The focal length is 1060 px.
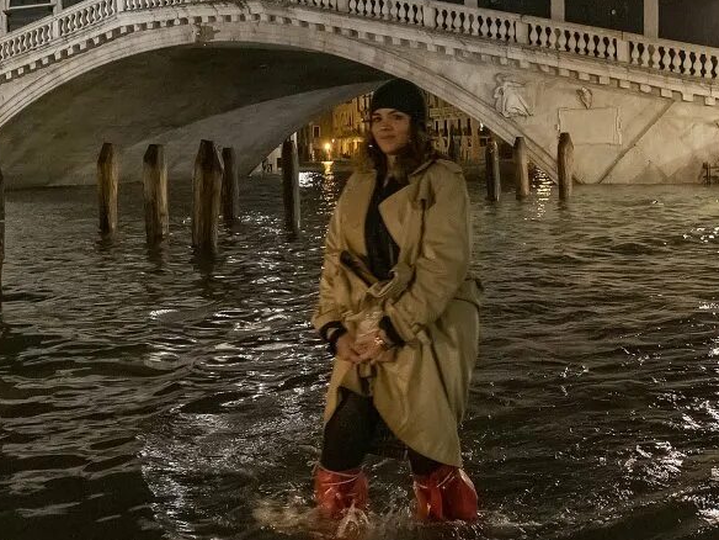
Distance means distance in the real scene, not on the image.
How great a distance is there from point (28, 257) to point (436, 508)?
1080 centimetres

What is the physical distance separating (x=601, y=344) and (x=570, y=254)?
4.72 meters

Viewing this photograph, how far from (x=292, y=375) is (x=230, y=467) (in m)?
1.75

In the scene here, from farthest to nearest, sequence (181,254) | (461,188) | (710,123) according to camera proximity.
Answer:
(710,123), (181,254), (461,188)

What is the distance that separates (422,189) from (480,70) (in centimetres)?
1989

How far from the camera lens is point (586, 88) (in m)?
21.6

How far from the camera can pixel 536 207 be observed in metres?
18.2

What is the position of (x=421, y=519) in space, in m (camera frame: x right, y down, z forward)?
(0.21, 0.83, 3.64)

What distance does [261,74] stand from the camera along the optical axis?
1161 inches

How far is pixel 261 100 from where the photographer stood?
32682mm

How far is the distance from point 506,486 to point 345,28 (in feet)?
66.9

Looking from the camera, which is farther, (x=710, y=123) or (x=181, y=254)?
(x=710, y=123)

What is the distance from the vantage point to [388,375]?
3.24 m

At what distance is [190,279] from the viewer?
1081cm

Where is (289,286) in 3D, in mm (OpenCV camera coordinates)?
(-631, 146, 10004)

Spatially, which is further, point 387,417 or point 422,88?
point 422,88

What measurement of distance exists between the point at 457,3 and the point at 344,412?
2430 cm

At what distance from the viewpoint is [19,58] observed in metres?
26.1

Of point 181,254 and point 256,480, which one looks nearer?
point 256,480

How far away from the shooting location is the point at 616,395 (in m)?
5.33

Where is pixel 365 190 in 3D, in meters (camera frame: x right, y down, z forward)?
(0.02, -0.25, 3.32)

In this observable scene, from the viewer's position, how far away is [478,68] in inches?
886

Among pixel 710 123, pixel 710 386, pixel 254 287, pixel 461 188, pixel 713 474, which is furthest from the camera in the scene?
pixel 710 123
